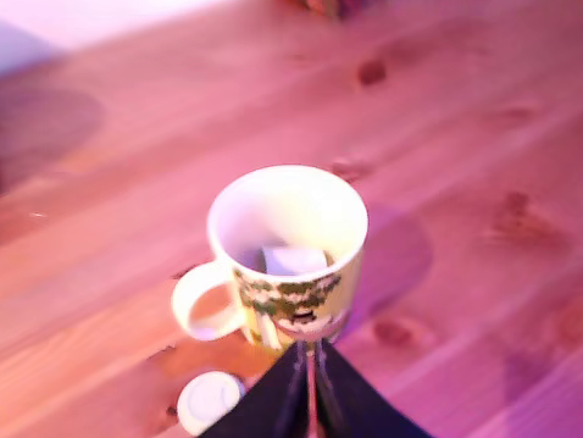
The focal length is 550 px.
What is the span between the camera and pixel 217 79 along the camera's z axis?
1.700 ft

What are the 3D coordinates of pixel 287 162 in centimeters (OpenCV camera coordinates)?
(-0.3, -4.4, 43.2)

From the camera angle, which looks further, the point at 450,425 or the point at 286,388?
the point at 450,425

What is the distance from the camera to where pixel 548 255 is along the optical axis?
36.0 centimetres

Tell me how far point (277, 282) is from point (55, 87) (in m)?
0.38

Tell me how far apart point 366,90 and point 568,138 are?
0.17 m

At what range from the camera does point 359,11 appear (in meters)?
0.60

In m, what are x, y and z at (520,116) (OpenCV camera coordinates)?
(0.190, -0.085, 0.464)

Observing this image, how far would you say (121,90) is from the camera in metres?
0.51

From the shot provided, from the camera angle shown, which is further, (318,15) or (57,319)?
(318,15)

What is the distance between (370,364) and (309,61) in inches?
12.90

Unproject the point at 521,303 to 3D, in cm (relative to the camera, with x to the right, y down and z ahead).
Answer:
(13.9, 5.1, 33.5)

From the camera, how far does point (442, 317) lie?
0.33 meters

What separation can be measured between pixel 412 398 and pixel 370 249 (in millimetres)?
107

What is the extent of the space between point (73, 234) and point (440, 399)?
0.26 m

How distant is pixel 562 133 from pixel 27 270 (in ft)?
1.36

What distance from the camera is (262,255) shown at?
32.8 cm

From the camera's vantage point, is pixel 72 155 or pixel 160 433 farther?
pixel 72 155

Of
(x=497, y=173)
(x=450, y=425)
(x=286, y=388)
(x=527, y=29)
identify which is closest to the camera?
(x=286, y=388)

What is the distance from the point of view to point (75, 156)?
1.459 ft

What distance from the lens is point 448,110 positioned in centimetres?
47.4

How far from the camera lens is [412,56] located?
0.54 m

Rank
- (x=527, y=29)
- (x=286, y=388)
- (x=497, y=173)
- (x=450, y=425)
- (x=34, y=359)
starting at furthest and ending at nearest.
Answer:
(x=527, y=29)
(x=497, y=173)
(x=34, y=359)
(x=450, y=425)
(x=286, y=388)
